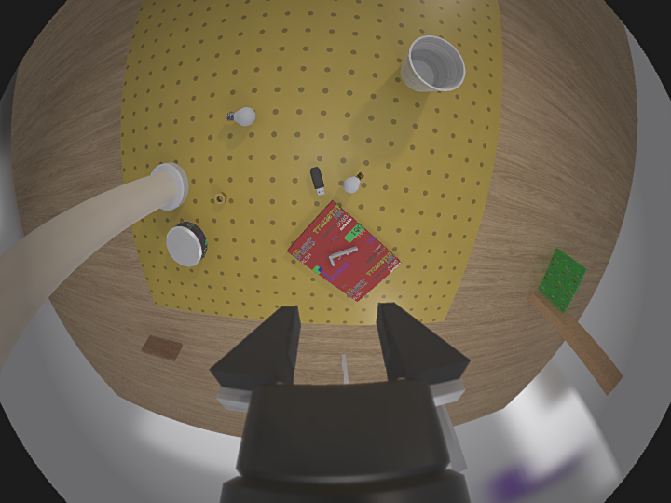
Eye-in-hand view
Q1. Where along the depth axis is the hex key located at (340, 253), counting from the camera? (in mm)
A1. Looks like 406 millimeters.

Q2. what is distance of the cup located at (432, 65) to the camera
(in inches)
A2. It's roughly 10.4 inches from the lens.

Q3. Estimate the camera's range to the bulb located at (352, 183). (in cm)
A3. Estimated at 34.4 centimeters.

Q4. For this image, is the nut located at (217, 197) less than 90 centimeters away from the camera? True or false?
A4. true

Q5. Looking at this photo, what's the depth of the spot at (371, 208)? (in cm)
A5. I'd say 38.9 centimeters.

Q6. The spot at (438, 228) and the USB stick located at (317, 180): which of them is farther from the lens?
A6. The spot at (438, 228) sits farther back.

